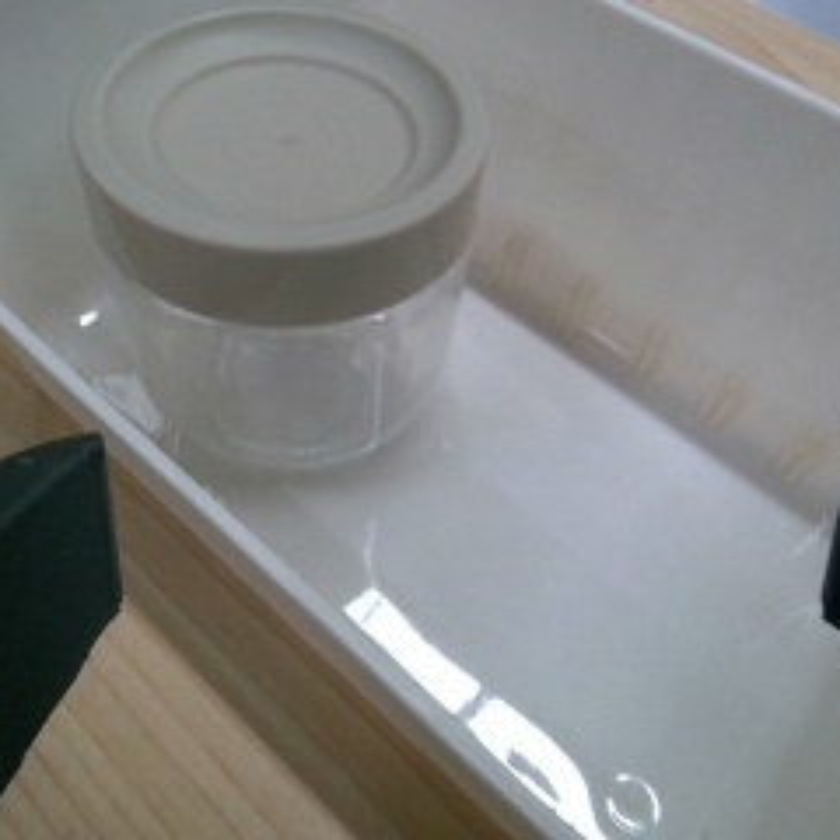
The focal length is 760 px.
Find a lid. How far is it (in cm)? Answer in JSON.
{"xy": [281, 127], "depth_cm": 15.1}
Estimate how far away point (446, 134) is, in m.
0.148
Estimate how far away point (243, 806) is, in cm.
15.7
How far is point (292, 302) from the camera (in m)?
0.131
